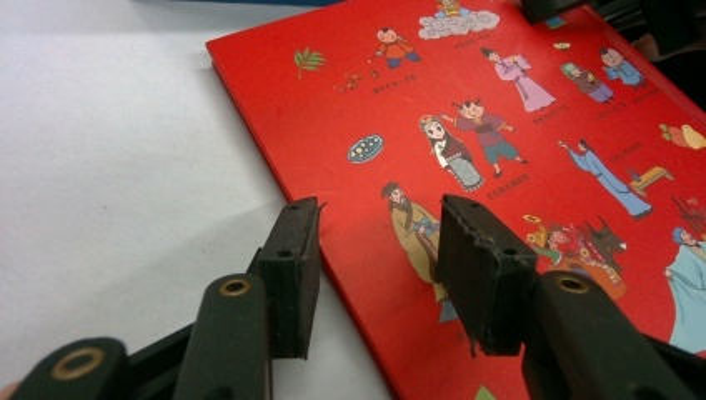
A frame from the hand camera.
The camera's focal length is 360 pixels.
1. At what distance from the camera does point (490, 90) appear?
about 143 mm
2. How far is point (77, 380) from me, looking through this camera?
about 45 mm
3. Distance of point (437, 329) from the lens?
about 92 mm
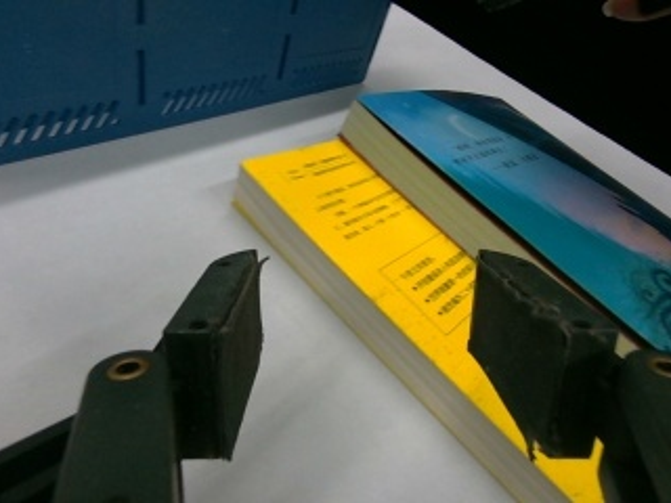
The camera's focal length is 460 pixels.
4. At what distance from the camera does point (193, 164) appear?
about 210 mm
5. How far is point (7, 99) from me, looking through this camera?
about 163 mm
6. Distance of point (254, 246) from the lens?
about 187 mm
